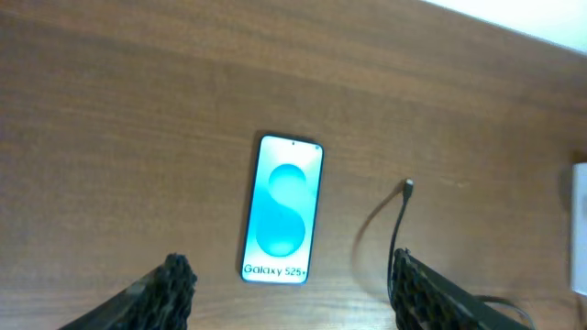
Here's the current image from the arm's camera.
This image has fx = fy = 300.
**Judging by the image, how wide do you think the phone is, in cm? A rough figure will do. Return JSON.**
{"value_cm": 7}

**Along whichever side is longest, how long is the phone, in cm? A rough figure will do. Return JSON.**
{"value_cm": 16}

